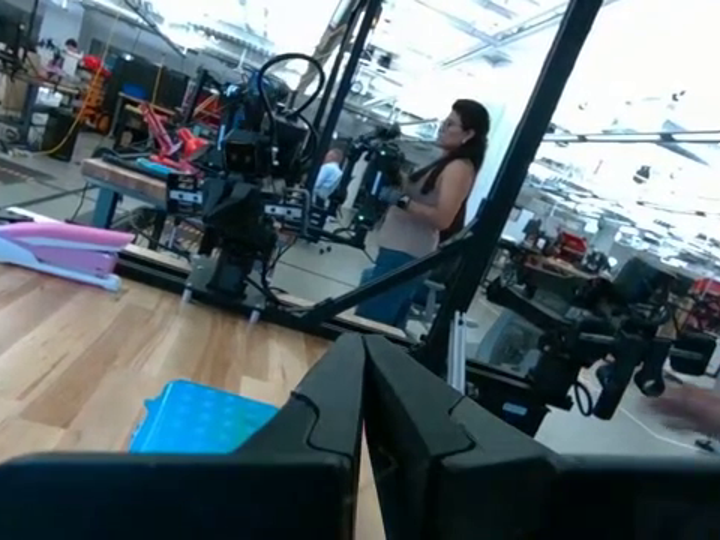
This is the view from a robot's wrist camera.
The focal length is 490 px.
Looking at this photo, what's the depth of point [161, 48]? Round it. 4.3 m
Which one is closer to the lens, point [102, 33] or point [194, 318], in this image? point [194, 318]
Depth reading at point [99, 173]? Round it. 1.7 m
